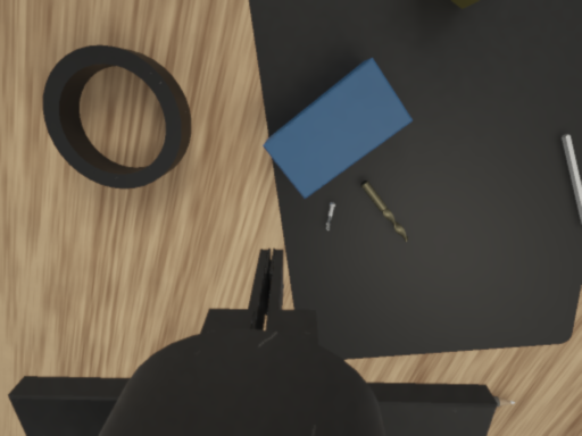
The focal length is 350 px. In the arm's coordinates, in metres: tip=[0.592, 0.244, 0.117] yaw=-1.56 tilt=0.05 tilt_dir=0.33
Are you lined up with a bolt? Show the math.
Bolt: at (330, 215)
Spot straight below the gripper: (288, 177)
Offset right in the image ~ 0.035 m
Offset up in the image ~ -0.030 m
Image right, in the arm's axes = (cos(yaw), sin(yaw)) = (cos(-1.56), sin(-1.56)) = (0.011, -1.000)
Image up, in the arm's axes = (-sin(yaw), cos(yaw)) = (1.000, 0.011)
Move = offset right * image right + offset up * image up = 0.035 * (0.011, -1.000) + (-0.030) * (1.000, 0.011) = (-0.030, -0.035) m
Goal = tip + move = (0.592, 0.244) + (-0.030, -0.035) = (0.562, 0.209) m
Distance to move = sqrt((-0.030)**2 + (-0.035)**2) = 0.046 m
Lined up (within 0.02 m)? 0.046 >= 0.02, so no
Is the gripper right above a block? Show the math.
Block: at (338, 128)
Spot straight below the gripper: (288, 177)
Offset right in the image ~ 0.035 m
Offset up in the image ~ 0.043 m
Image right, in the arm's axes = (cos(yaw), sin(yaw)) = (cos(-1.56), sin(-1.56)) = (0.011, -1.000)
Image up, in the arm's axes = (-sin(yaw), cos(yaw)) = (1.000, 0.011)
Move = offset right * image right + offset up * image up = 0.035 * (0.011, -1.000) + 0.043 * (1.000, 0.011) = (0.043, -0.035) m
Goal = tip + move = (0.592, 0.244) + (0.043, -0.035) = (0.635, 0.209) m
Distance to move = sqrt(0.043**2 + (-0.035)**2) = 0.055 m
Lined up (within 0.02 m)? 0.055 >= 0.02, so no
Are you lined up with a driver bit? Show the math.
Driver bit: at (573, 170)
Spot straight below the gripper: (288, 177)
Offset right in the image ~ 0.219 m
Offset up in the image ~ 0.009 m
Image right, in the arm's axes = (cos(yaw), sin(yaw)) = (cos(-1.56), sin(-1.56)) = (0.011, -1.000)
Image up, in the arm's axes = (-sin(yaw), cos(yaw)) = (1.000, 0.011)
Move = offset right * image right + offset up * image up = 0.219 * (0.011, -1.000) + 0.009 * (1.000, 0.011) = (0.011, -0.219) m
Goal = tip + move = (0.592, 0.244) + (0.011, -0.219) = (0.603, 0.025) m
Distance to move = sqrt(0.011**2 + (-0.219)**2) = 0.219 m
Lined up (within 0.02 m)? 0.219 >= 0.02, so no
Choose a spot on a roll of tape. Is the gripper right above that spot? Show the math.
Roll of tape: at (72, 128)
Spot straight below the gripper: (288, 177)
Offset right in the image ~ -0.162 m
Offset up in the image ~ 0.040 m
Image right, in the arm's axes = (cos(yaw), sin(yaw)) = (cos(-1.56), sin(-1.56)) = (0.011, -1.000)
Image up, in the arm's axes = (-sin(yaw), cos(yaw)) = (1.000, 0.011)
Move = offset right * image right + offset up * image up = -0.162 * (0.011, -1.000) + 0.040 * (1.000, 0.011) = (0.038, 0.162) m
Goal = tip + move = (0.592, 0.244) + (0.038, 0.162) = (0.630, 0.406) m
Distance to move = sqrt(0.038**2 + 0.162**2) = 0.166 m
Lined up (within 0.02 m)? 0.166 >= 0.02, so no
